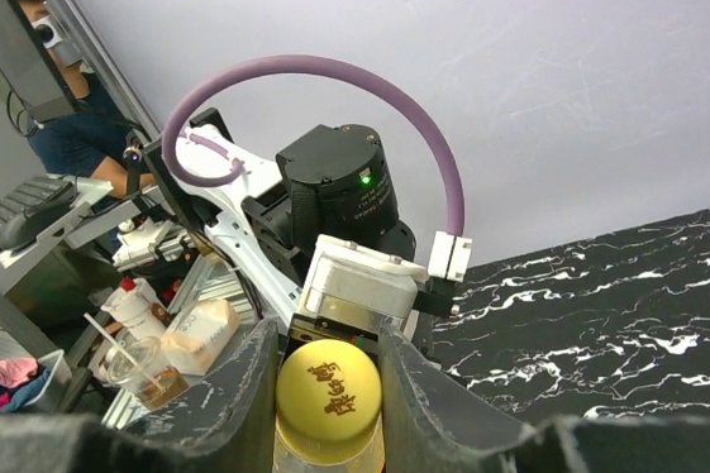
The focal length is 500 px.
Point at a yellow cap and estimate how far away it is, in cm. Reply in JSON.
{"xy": [329, 386], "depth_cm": 12.8}
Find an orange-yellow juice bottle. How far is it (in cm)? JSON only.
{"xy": [329, 452], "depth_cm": 12.4}
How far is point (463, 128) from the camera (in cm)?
73.6
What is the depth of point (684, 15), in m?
0.609
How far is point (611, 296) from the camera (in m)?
0.655
